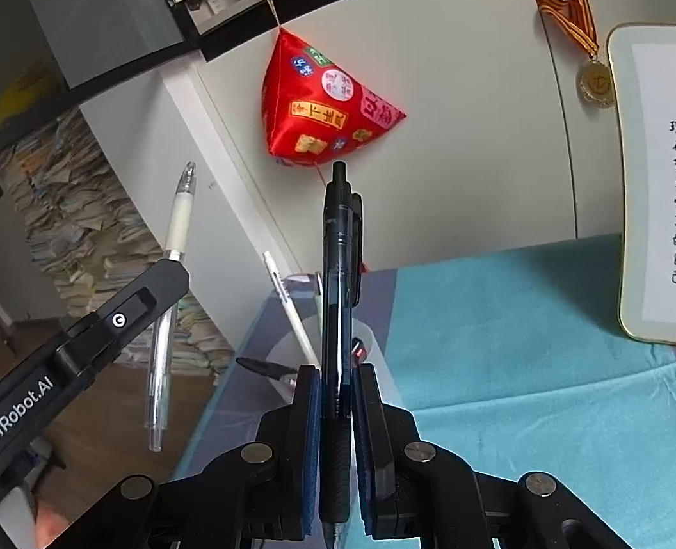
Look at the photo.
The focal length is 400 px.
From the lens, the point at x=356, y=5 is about 17 inches away.
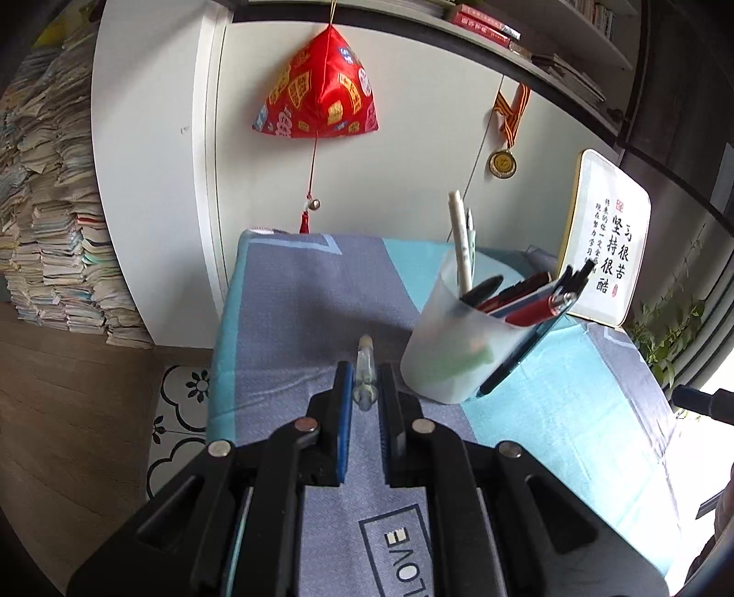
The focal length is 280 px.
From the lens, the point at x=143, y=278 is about 19 inches away.
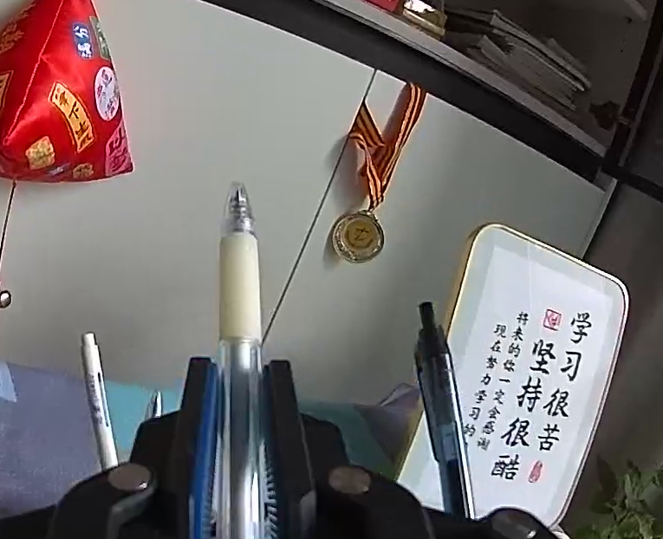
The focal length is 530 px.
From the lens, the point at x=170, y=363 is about 26 inches away.
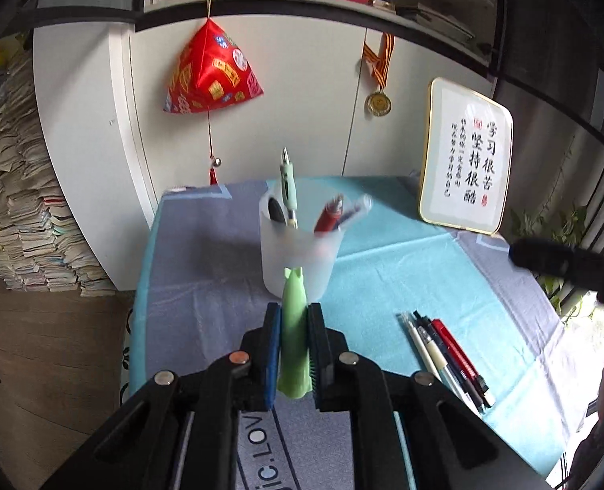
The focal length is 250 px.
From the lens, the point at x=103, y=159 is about 15 inches away.
